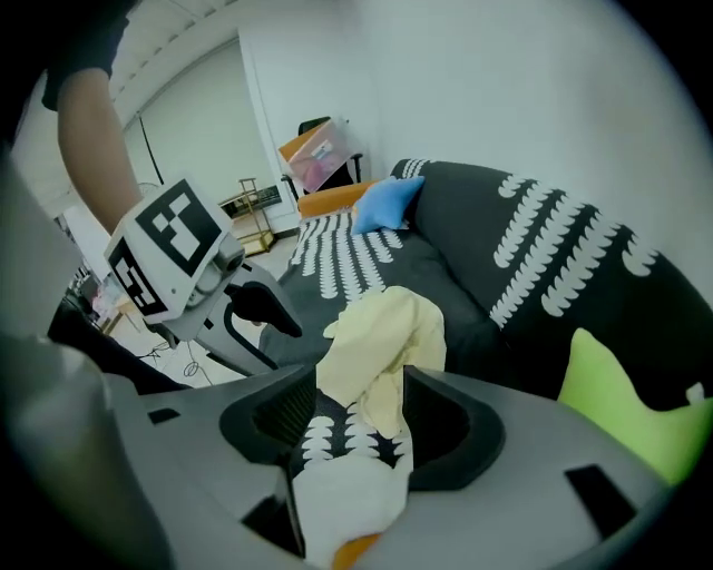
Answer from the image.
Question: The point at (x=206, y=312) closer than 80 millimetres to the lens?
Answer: No

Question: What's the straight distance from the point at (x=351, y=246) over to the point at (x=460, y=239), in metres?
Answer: Around 0.369 metres.

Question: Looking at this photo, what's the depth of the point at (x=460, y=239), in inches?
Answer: Around 15.6 inches.

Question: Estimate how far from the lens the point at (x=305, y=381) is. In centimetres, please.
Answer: Depth: 8.4 centimetres.

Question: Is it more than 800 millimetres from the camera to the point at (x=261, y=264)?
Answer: Yes

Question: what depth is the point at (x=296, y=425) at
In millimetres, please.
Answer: About 71 millimetres from the camera.

